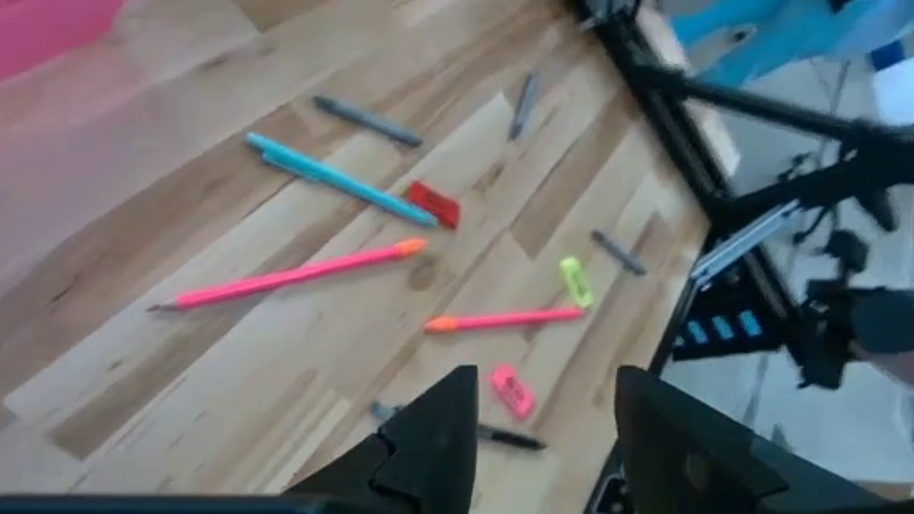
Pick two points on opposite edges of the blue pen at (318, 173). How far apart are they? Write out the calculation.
Real size ≈ 14.0 cm
Edge pixels: (250, 142), (434, 225)
Apparent size = √((434 − 250)² + (225 − 142)²) = 202 px
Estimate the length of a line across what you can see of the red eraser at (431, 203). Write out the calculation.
Real size ≈ 4.8 cm
Edge pixels: (407, 189), (458, 219)
Apparent size = √((458 − 407)² + (219 − 189)²) = 59 px
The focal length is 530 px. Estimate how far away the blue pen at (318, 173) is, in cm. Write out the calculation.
Distance = focal length × real size / apparent size = 530 × 14.0 / 202 = 36.7 cm
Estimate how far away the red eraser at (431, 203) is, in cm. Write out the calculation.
Distance = focal length × real size / apparent size = 530 × 4.8 / 59 = 43.1 cm
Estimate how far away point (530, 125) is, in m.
0.525
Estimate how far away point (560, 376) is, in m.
0.485
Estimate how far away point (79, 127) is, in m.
0.284
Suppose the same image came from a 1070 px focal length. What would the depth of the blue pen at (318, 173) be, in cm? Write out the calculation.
Distance = focal length × real size / apparent size = 1070 × 14.0 / 202 = 74.2 cm
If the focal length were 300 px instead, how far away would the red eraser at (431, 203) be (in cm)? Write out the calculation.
Distance = focal length × real size / apparent size = 300 × 4.8 / 59 = 24.4 cm
